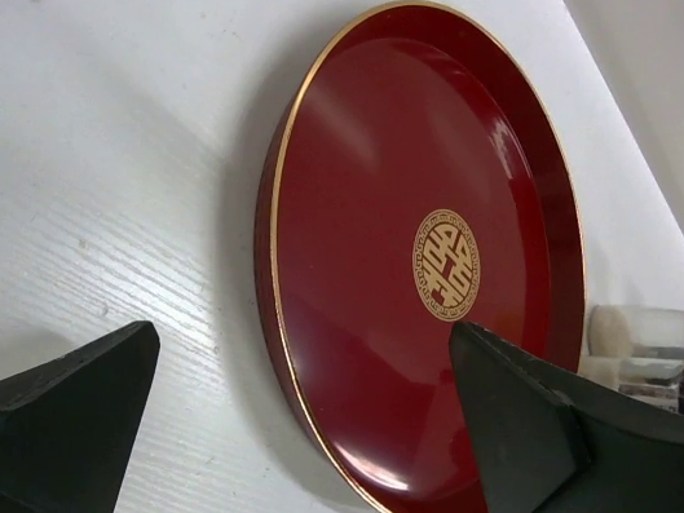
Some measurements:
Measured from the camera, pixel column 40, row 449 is 0.09 metres away.
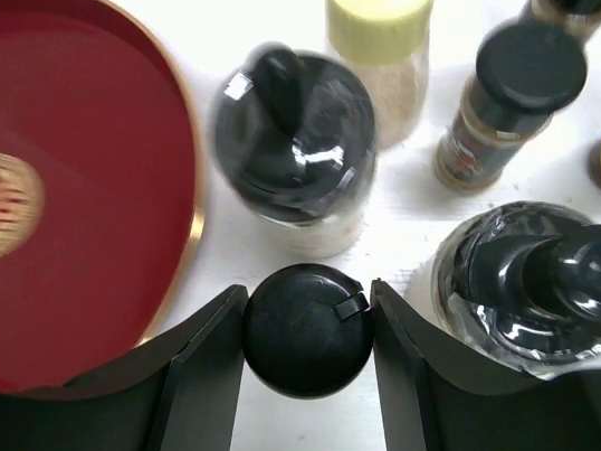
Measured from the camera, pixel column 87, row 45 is 0.31 metres away.
